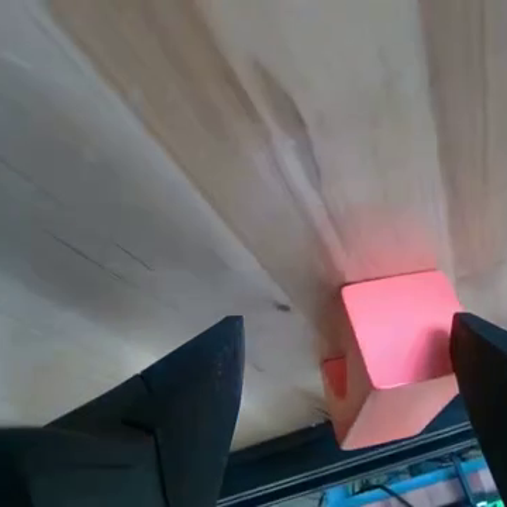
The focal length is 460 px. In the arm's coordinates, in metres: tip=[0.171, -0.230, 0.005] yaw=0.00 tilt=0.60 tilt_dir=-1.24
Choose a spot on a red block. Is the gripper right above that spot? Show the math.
Red block: at (400, 327)
Where the gripper would land: (353, 332)
Error right in the image ≈ 0.013 m
Error up in the image ≈ -0.004 m
Image right, in the arm's axes = (cos(yaw), sin(yaw)) = (cos(0.00), sin(0.00)) = (1.000, 0.000)
Image up, in the arm's axes = (-sin(yaw), cos(yaw)) = (0.000, 1.000)
Move = error right × image right + error up × image up = 0.013 × (1.000, 0.000) + (-0.004) × (0.000, 1.000) = (0.013, -0.004) m
New position = tip + move = (0.171, -0.230) + (0.013, -0.004) = (0.184, -0.234) m
Distance to move = √(0.013² + (-0.004)²) = 0.014 m
Lined up (within 0.02 m)? 0.014 < 0.02, so yes
